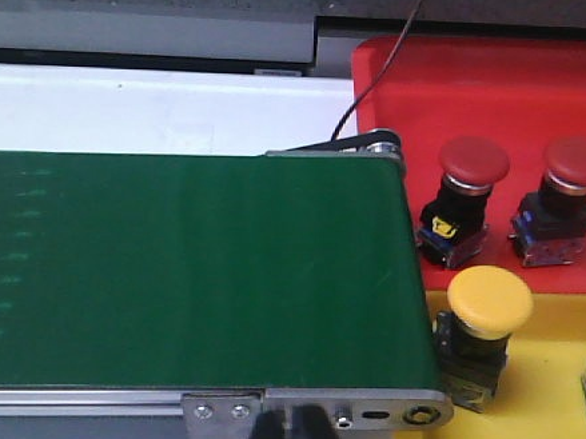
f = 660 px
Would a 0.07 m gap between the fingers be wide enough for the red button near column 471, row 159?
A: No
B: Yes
B
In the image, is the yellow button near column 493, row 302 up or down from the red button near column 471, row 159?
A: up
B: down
B
